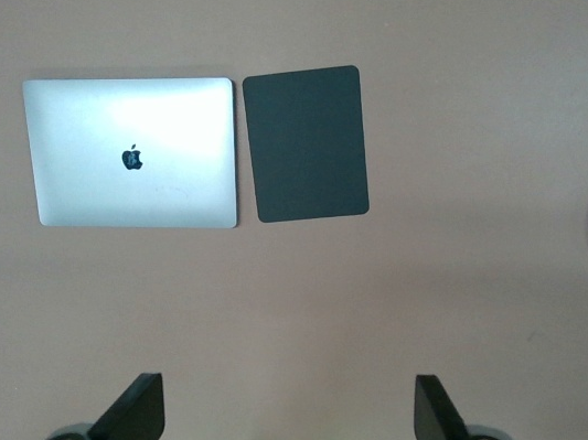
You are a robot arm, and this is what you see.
Question: If air were blown at the closed silver laptop from the photo's middle outward, which way would the closed silver laptop be pushed, right or left?
Answer: Left

Question: Would the left arm have the shorter reach to the closed silver laptop, if arms stood at the photo's left and right edges?
Answer: Yes

